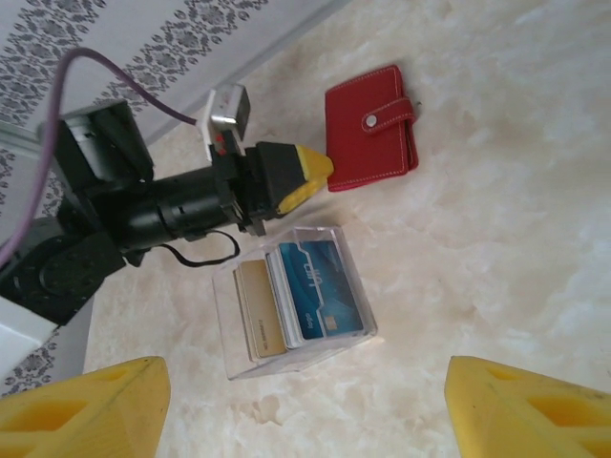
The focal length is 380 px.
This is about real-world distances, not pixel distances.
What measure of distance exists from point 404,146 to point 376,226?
71 mm

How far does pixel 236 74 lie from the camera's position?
549mm

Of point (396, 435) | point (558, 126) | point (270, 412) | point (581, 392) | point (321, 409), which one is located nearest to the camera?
point (581, 392)

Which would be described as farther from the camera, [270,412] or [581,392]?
[270,412]

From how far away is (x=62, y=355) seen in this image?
0.729m

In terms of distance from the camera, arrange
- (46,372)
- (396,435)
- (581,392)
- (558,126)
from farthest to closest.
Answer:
(46,372) → (396,435) → (558,126) → (581,392)

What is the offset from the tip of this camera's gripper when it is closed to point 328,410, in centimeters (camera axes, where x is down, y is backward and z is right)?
(11.6, -22.5, 1.9)

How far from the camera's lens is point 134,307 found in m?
0.611

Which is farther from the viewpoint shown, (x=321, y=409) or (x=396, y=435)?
(x=321, y=409)

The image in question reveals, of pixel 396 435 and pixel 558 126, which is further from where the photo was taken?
pixel 396 435

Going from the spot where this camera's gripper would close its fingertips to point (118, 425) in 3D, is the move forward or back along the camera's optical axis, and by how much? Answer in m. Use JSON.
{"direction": "back", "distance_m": 0.023}

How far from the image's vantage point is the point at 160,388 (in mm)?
89

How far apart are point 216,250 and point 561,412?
445mm

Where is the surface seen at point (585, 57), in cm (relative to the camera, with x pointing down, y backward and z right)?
(-11.5, -24.4, 18.4)

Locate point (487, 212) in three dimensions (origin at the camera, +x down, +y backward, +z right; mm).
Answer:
(-15, -266, 129)

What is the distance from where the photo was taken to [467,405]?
8.3 centimetres

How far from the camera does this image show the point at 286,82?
1.505ft

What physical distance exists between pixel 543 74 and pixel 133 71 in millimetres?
554

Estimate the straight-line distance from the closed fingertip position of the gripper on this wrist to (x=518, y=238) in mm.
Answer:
212

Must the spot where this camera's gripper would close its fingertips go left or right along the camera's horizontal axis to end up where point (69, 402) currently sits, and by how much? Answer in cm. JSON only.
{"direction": "left", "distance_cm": 4.5}

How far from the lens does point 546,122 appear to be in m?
0.252

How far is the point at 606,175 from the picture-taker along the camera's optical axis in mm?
223

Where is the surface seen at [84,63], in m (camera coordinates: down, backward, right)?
(-0.256, -0.560, -0.334)

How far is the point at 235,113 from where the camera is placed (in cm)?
33.6

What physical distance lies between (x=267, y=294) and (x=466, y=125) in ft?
0.689

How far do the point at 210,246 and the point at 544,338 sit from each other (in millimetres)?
385

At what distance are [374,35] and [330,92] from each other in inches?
2.89
